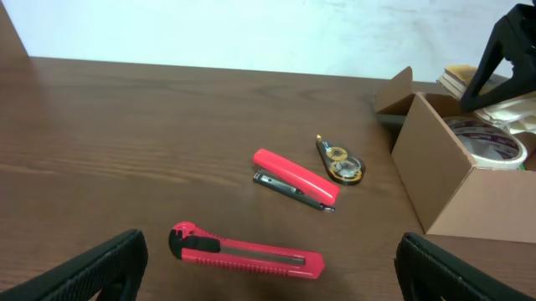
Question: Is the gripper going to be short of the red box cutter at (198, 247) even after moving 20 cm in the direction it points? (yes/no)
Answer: no

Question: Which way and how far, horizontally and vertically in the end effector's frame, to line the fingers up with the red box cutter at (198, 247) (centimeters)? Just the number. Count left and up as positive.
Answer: +6.5, -11.4

